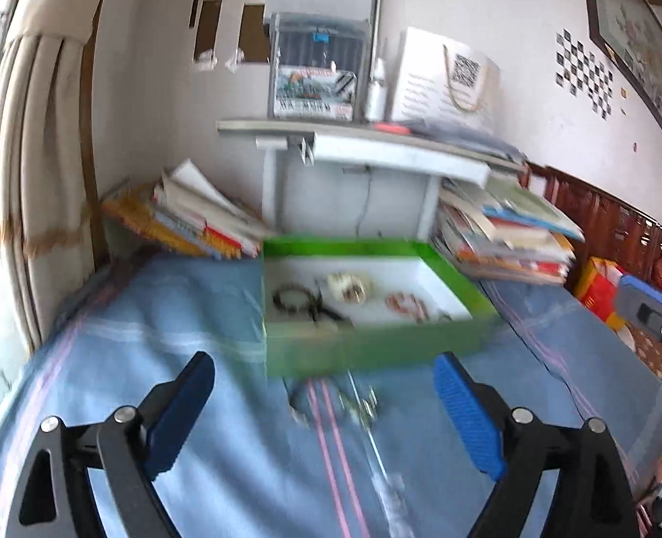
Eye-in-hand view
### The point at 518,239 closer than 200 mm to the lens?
no

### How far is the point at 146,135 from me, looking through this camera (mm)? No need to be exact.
The depth is 483 mm.

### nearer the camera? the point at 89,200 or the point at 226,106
The point at 89,200 is in front.

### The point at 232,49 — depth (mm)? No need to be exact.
The depth is 444 mm.

